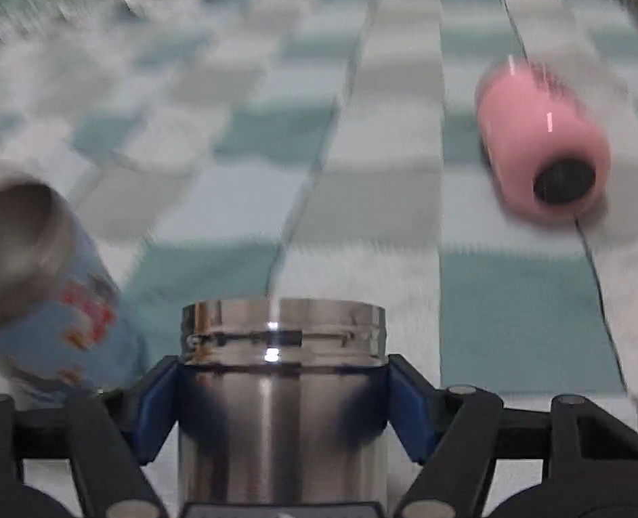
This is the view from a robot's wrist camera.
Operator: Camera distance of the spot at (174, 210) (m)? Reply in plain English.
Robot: Depth: 0.371 meters.
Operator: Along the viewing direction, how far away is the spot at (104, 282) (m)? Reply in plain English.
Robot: About 0.225 meters from the camera.
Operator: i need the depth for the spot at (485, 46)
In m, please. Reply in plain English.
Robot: I'd estimate 0.540 meters.
